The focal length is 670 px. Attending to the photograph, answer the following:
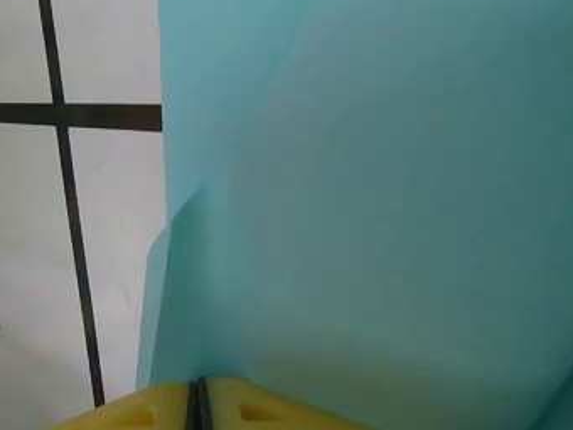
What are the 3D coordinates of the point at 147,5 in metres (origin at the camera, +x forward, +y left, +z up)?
(0.088, 0.019, 0.029)

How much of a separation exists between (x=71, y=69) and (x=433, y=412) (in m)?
0.073

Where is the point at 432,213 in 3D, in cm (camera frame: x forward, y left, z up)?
(6.7, -1.4, 0.0)

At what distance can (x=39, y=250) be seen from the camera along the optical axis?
0.126 m

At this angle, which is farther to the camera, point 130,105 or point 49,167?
point 49,167

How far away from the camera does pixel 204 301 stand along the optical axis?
0.091 m

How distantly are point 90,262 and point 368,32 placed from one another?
0.069 meters

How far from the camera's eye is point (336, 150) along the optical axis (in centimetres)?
7.3

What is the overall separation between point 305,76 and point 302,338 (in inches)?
1.22

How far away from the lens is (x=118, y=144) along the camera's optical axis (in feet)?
0.329

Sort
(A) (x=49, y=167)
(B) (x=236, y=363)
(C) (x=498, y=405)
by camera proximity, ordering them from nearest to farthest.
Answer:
(C) (x=498, y=405) < (B) (x=236, y=363) < (A) (x=49, y=167)

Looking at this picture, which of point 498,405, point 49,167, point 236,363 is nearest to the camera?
point 498,405

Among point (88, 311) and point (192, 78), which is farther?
point (88, 311)

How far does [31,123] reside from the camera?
0.381 feet

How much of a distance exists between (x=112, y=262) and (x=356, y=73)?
0.193ft

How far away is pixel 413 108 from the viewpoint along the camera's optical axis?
0.066m

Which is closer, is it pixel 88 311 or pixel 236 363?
pixel 236 363

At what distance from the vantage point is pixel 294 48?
0.073m

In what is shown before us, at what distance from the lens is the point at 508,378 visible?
67 mm

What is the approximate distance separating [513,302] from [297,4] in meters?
0.037

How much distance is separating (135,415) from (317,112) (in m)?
0.041

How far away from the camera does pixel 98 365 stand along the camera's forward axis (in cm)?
12.1

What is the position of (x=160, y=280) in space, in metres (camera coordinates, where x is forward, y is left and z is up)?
(0.102, 0.019, -0.010)
